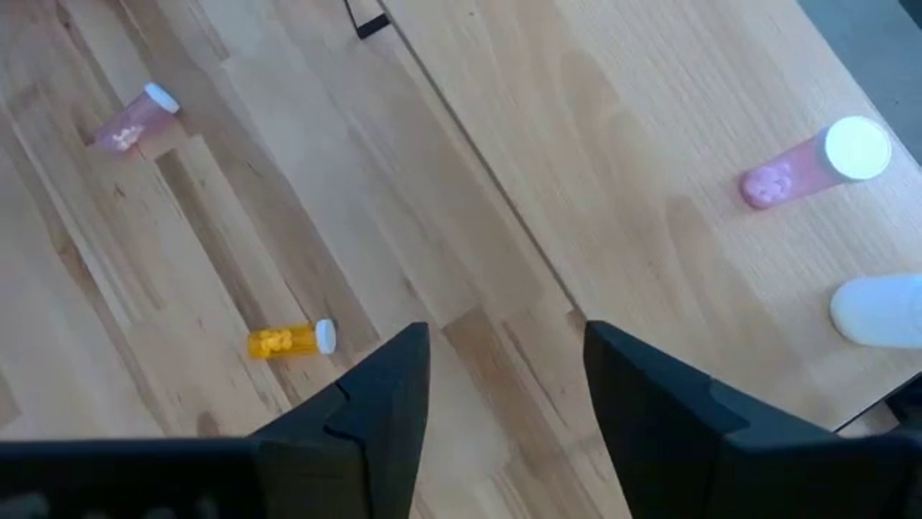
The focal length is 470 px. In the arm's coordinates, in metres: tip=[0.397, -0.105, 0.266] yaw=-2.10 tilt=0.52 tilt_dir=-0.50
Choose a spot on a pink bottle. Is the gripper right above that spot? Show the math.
Pink bottle: at (846, 153)
Where the gripper would land: (491, 336)
Offset right in the picture ≈ 0.136 m
Offset up in the picture ≈ 0.071 m
Picture right, in the arm's axes = (cos(yaw), sin(yaw)) = (cos(-2.10), sin(-2.10)) = (-0.505, -0.863)
Picture up, in the arm's axes = (-sin(yaw), cos(yaw)) = (0.863, -0.505)
Move = offset right · picture right + offset up · picture up = 0.136 · (-0.505, -0.863) + 0.071 · (0.863, -0.505) = (-0.007, -0.153) m
Goal = tip + move = (0.397, -0.105) + (-0.007, -0.153) = (0.390, -0.258) m
Distance to move = √((-0.007)² + (-0.153)²) = 0.153 m
Lined up (within 0.02 m)? 0.153 ≥ 0.02, so no
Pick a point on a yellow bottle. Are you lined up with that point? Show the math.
Yellow bottle: at (306, 339)
Where the gripper would land: (491, 336)
Offset right in the picture ≈ -0.145 m
Offset up in the picture ≈ -0.003 m
Picture right, in the arm's axes = (cos(yaw), sin(yaw)) = (cos(-2.10), sin(-2.10)) = (-0.505, -0.863)
Picture up, in the arm's axes = (-sin(yaw), cos(yaw)) = (0.863, -0.505)
Move = offset right · picture right + offset up · picture up = -0.145 · (-0.505, -0.863) + (-0.003) · (0.863, -0.505) = (0.071, 0.127) m
Goal = tip + move = (0.397, -0.105) + (0.071, 0.127) = (0.468, 0.022) m
Distance to move = √(0.071² + 0.127²) = 0.145 m
Lined up (within 0.02 m)? 0.145 ≥ 0.02, so no
